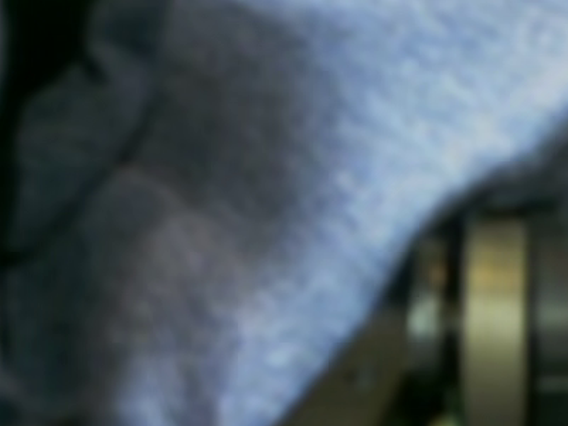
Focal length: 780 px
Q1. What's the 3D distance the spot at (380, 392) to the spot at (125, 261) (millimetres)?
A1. approx. 55 millimeters

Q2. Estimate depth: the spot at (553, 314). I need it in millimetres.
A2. approx. 81 millimeters

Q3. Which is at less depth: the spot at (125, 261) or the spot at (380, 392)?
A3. the spot at (380, 392)

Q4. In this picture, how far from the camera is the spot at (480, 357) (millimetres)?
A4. approx. 82 millimeters

